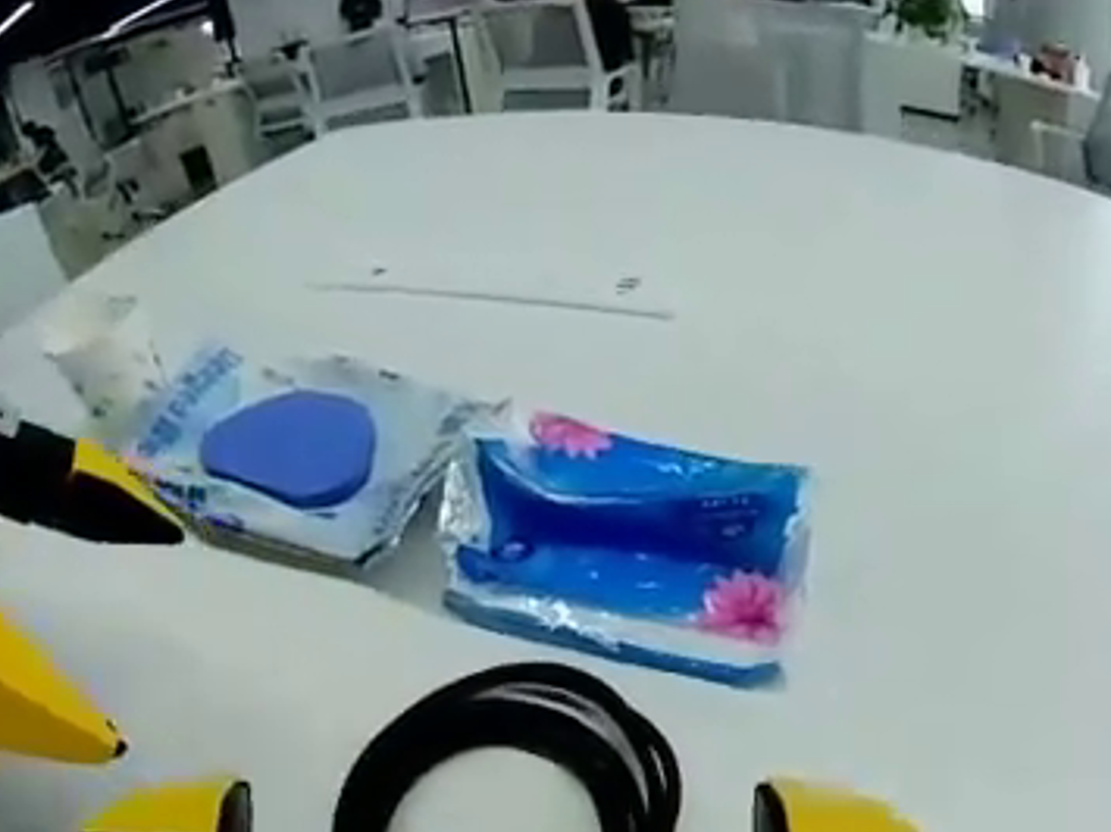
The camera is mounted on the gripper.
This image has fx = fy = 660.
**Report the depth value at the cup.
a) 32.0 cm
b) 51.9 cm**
a

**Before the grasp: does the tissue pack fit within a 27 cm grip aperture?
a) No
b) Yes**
b

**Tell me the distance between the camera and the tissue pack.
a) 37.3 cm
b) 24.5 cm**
b

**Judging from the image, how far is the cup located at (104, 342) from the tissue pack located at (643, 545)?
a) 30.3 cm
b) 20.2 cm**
a

